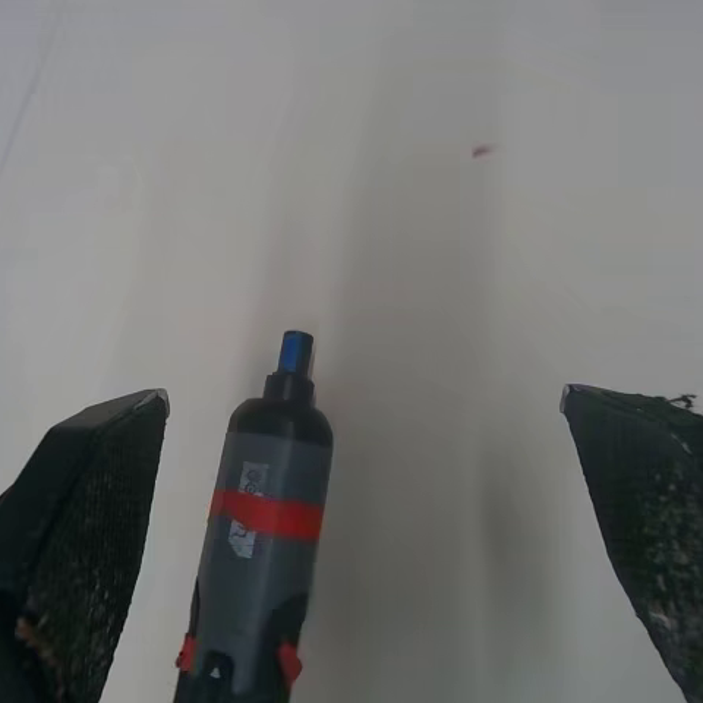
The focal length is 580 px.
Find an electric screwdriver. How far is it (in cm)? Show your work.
Pixel: (268, 549)
Endpoints: (210, 512), (320, 529)
Apparent span = √((320 - 210)² + (529 - 512)²) = 111 px
Physical span ≈ 3.3 cm
Depth = focal length · physical span / apparent span = 580 · 3.3 / 111 = 17.2 cm
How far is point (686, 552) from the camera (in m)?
0.069
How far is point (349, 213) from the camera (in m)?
0.228
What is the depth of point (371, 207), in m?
0.227
